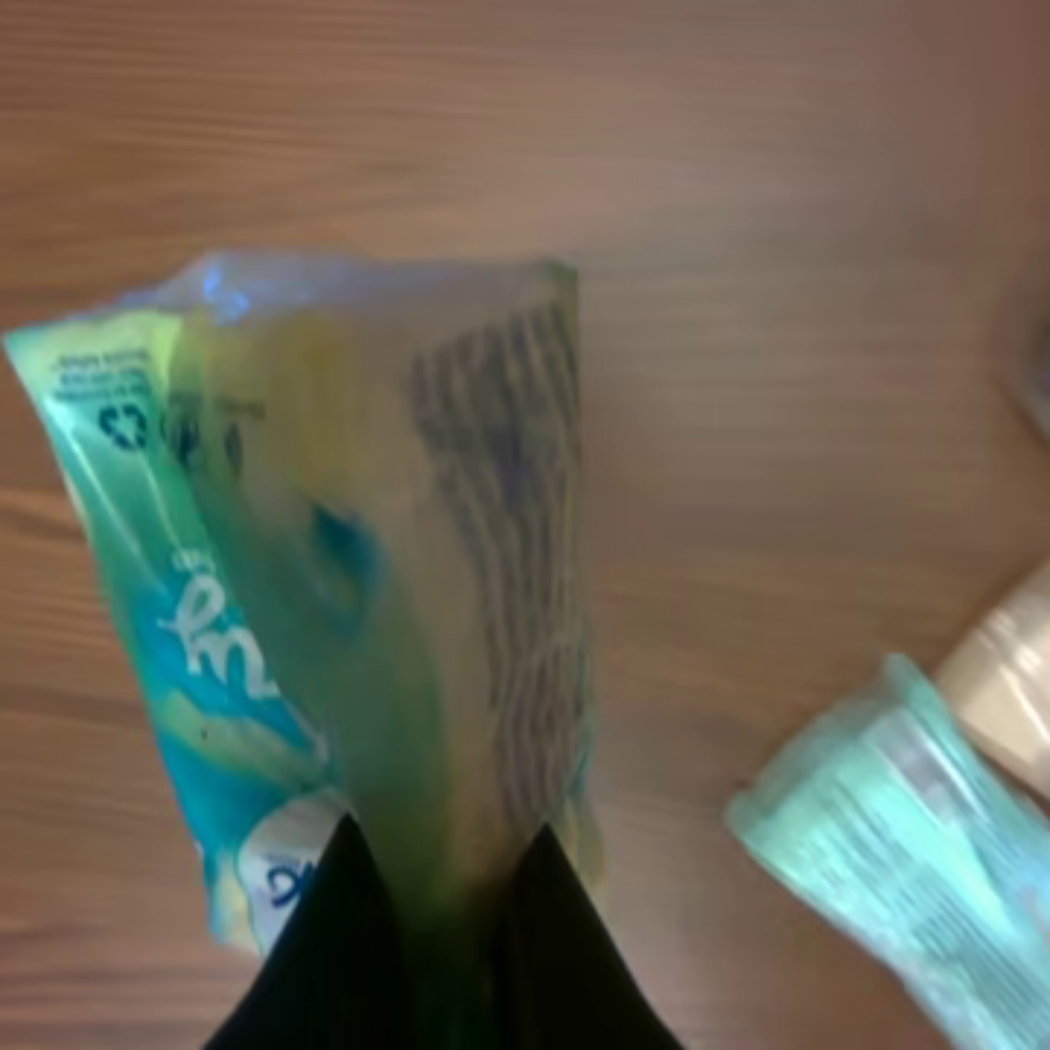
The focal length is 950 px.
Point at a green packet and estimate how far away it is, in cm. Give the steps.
Pixel: (876, 818)
Edge pixels: (882, 955), (1039, 820)
Span in the image = √((1039 − 882)² + (955 − 820)²) = 207 px
Physical span ≈ 6.6 cm
Distance = focal length × physical span / span in the image = 950 × 6.6 / 207 = 30.3 cm
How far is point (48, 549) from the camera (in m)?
0.34
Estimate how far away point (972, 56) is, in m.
0.29
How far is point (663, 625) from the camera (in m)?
0.32
